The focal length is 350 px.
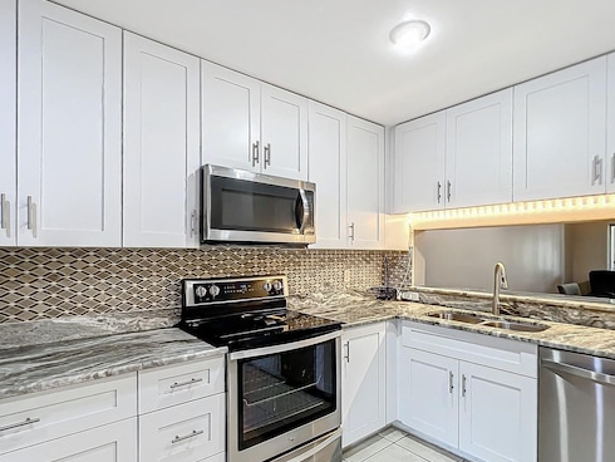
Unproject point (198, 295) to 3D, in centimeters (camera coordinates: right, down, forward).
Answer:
(-67, 41, 214)

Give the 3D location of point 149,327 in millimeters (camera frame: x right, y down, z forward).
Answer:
(-914, 564, 2004)

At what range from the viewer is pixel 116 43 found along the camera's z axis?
1777 mm

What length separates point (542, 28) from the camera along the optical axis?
1754 millimetres

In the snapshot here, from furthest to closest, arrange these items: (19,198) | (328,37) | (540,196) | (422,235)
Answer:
(422,235)
(540,196)
(328,37)
(19,198)

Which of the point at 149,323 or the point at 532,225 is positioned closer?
the point at 149,323

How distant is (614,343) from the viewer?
1704 mm

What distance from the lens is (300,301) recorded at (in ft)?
8.94

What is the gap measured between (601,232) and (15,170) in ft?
10.3

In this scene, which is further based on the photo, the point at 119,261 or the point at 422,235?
the point at 422,235

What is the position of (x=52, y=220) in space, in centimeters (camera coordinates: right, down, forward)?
(-113, -4, 157)

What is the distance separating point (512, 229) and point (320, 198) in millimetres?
1446

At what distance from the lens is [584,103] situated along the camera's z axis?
2.03 meters

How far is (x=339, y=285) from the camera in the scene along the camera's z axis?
3038 millimetres

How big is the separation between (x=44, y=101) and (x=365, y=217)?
2159 mm

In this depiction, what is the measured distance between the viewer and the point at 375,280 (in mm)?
3371

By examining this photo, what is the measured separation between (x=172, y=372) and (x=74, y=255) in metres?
0.87

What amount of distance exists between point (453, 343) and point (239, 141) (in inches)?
73.0

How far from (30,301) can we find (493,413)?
258 cm

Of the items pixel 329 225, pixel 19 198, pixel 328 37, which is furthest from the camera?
pixel 329 225

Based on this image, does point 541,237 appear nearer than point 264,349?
No

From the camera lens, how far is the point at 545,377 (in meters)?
1.77

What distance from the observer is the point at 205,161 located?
6.67 feet
